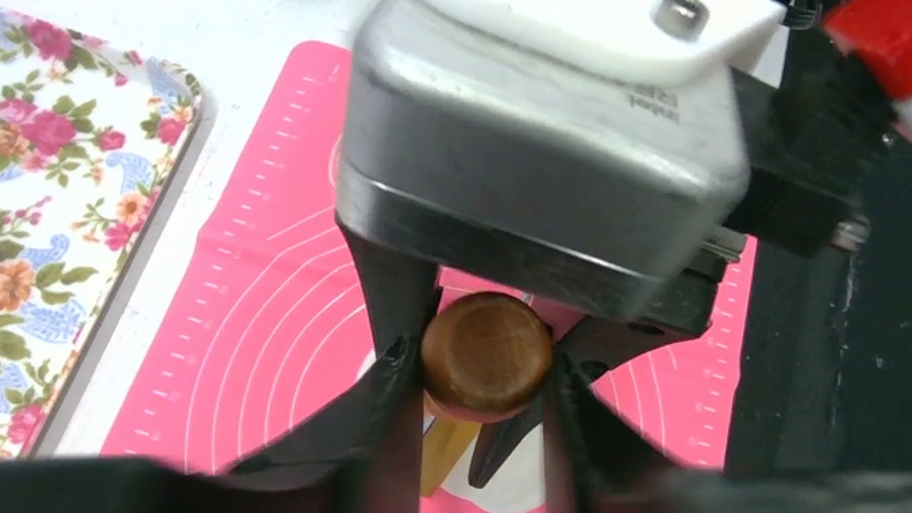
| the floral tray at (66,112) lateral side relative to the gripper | left |
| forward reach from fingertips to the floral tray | 19 cm |
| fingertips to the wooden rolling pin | 3 cm |
